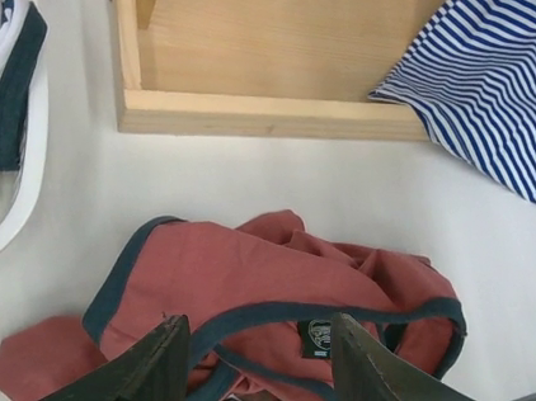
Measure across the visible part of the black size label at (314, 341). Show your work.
True size: about 2.8 cm
Opposite edges: (314, 320), (314, 358)
Size in the image = 358 - 320 = 38 px
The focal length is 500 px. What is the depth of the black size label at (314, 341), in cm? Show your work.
Distance from the camera = focal length * true size / size in the image = 500 * 2.8 / 38 = 36.8 cm
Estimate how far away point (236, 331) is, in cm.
34.5
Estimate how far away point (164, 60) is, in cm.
43.4
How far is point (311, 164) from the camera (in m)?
0.477
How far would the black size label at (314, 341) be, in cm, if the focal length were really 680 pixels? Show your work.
Distance from the camera = focal length * true size / size in the image = 680 * 2.8 / 38 = 50.1 cm
